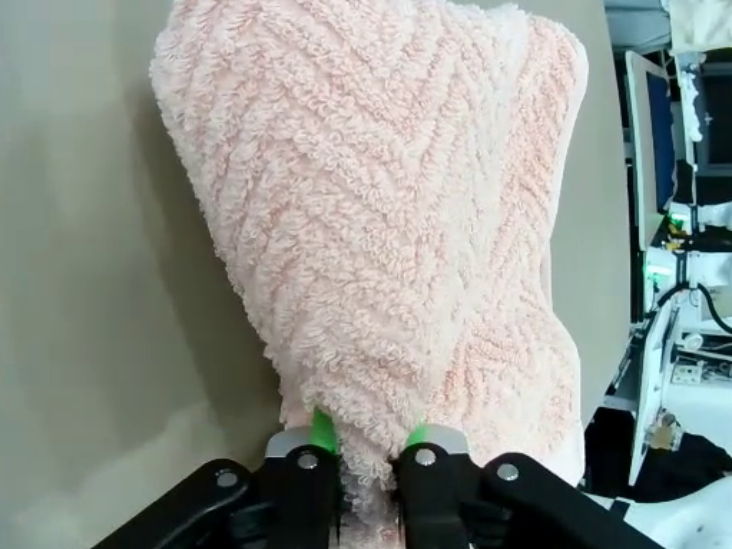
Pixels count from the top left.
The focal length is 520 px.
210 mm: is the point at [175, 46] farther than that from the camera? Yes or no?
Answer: No
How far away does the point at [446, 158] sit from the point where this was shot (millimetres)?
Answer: About 118 mm from the camera.
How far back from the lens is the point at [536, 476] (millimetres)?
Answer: Depth: 101 mm.
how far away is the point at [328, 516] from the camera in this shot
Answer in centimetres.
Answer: The camera is 9.3 cm from the point at [328, 516].
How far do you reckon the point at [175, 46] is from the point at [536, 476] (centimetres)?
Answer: About 12.0 cm.
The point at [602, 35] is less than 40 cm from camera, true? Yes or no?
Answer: No
